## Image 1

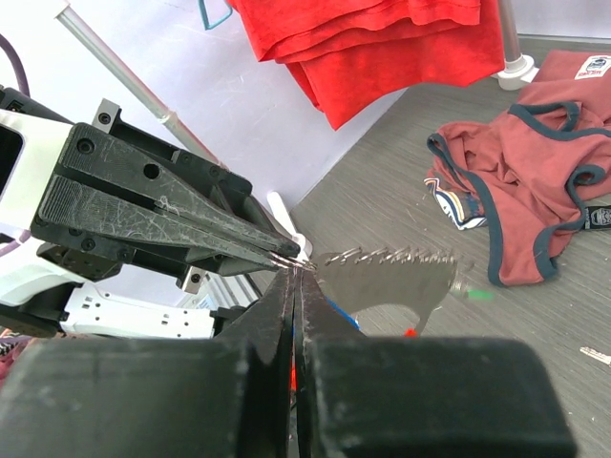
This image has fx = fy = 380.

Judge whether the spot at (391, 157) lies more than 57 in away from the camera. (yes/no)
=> no
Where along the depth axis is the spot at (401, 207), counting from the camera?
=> It's about 25.8 in away.
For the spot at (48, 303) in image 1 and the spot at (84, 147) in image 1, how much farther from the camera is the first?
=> Just about 11.5 in.
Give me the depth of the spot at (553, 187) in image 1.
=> 18.7 in from the camera.
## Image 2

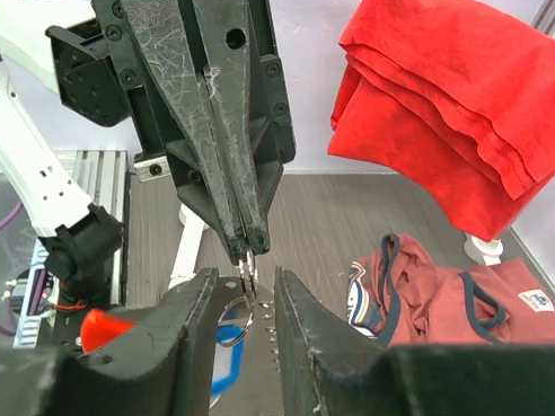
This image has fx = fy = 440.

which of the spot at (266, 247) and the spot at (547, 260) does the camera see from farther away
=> The spot at (547, 260) sits farther back.
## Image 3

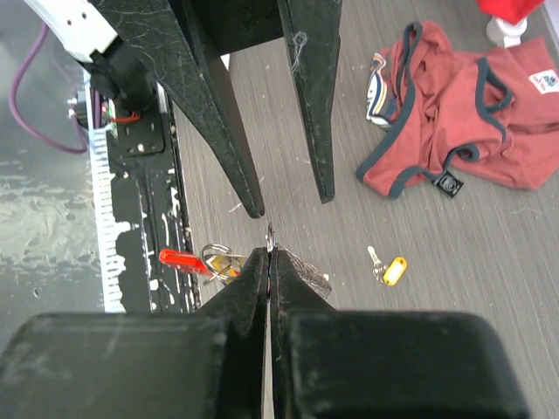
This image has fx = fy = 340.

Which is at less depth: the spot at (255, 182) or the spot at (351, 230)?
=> The spot at (255, 182).
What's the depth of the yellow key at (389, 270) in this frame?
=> It's 20.5 in away.
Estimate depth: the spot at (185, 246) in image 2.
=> I'd say 26.5 in.
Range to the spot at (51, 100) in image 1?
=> 23.3 in from the camera.
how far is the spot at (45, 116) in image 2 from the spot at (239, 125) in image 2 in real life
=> It comes to 28.8 in.
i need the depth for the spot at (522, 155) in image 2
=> 20.9 in.
